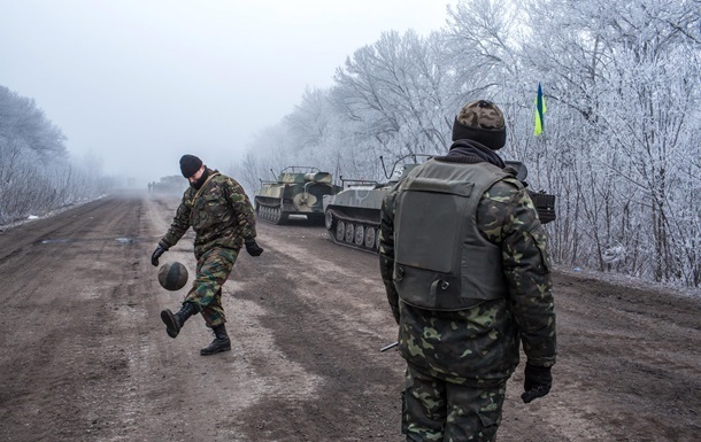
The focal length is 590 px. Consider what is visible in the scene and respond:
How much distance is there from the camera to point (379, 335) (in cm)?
548

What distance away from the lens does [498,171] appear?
2.08m

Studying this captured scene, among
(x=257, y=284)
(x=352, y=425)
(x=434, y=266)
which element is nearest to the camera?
(x=434, y=266)

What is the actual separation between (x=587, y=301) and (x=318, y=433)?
4.97 meters

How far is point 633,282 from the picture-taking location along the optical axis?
8.77 meters

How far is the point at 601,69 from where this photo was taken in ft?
41.8

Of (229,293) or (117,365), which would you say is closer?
(117,365)

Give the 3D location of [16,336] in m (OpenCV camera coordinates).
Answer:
(-2.99, 1.04, 5.25)

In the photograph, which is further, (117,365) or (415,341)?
(117,365)

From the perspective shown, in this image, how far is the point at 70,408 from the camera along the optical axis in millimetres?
3682

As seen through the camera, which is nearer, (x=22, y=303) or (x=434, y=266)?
(x=434, y=266)

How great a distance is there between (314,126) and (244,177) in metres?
8.03

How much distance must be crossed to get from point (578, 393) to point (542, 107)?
8071 mm

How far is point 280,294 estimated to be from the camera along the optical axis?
7.39 metres

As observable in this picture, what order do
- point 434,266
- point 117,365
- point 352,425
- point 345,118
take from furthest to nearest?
point 345,118, point 117,365, point 352,425, point 434,266

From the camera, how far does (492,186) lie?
2.03m

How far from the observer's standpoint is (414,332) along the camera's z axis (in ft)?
7.24

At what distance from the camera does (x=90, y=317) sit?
6.01m

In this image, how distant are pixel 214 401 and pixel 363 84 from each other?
78.4 ft

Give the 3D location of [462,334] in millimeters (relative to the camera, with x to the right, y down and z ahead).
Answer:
(394, 400, 2057)

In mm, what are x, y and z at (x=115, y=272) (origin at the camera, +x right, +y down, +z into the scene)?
(-3512, 773, 8750)

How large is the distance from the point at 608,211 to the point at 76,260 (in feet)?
30.6

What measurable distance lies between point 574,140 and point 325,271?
223 inches
